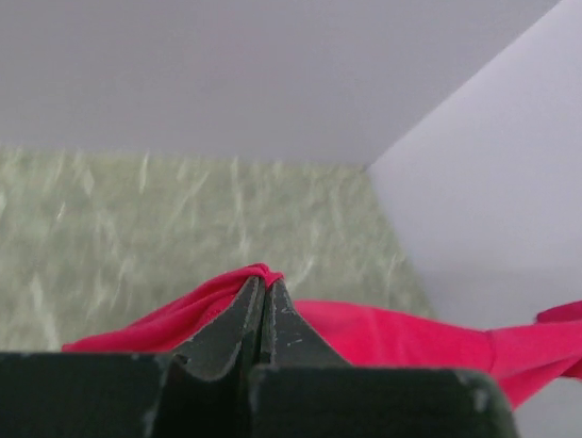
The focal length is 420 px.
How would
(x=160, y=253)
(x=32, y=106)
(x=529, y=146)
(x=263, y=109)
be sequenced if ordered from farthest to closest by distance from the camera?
(x=529, y=146)
(x=263, y=109)
(x=160, y=253)
(x=32, y=106)

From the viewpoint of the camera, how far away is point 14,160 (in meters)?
0.477

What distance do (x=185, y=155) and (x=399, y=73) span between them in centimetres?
35.7

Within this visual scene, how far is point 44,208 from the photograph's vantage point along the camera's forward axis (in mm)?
467

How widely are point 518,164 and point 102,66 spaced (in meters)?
0.637

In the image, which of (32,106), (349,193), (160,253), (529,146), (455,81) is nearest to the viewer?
(32,106)

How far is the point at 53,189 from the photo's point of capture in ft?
1.594

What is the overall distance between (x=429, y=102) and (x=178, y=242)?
52.7cm

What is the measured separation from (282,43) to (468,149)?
0.422 meters

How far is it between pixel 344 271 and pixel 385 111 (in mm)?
292

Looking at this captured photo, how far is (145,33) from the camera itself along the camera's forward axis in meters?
0.431

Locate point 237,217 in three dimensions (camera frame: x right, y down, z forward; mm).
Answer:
(-80, -1, 628)

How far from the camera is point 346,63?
23.41 inches

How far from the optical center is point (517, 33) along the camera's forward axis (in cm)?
68.8

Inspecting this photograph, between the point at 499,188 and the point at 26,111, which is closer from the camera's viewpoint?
the point at 26,111

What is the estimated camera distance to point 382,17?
54.2cm

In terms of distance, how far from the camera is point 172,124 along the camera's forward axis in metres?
0.565

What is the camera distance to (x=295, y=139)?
714 millimetres

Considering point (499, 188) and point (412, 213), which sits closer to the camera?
point (499, 188)

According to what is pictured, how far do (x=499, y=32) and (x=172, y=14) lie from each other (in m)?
0.518

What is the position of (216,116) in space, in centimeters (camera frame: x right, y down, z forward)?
(-10.4, -14.3, 58.7)

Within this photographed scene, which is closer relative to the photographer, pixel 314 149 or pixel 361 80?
pixel 361 80

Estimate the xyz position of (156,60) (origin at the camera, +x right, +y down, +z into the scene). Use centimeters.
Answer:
(-14.9, -17.6, 46.5)
